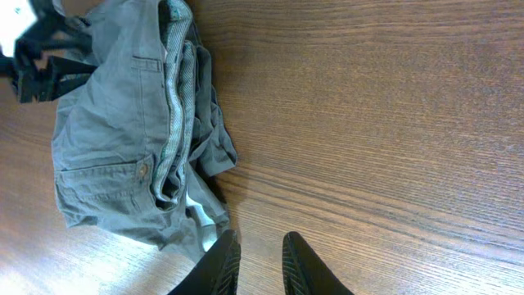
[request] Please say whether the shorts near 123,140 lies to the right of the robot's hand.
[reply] no
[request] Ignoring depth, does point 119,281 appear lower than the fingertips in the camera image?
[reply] yes
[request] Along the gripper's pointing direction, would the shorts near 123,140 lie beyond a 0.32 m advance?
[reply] no
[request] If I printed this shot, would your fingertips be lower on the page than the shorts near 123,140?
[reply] yes
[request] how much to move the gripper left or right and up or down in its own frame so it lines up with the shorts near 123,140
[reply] left by 0.143 m, down by 0.037 m
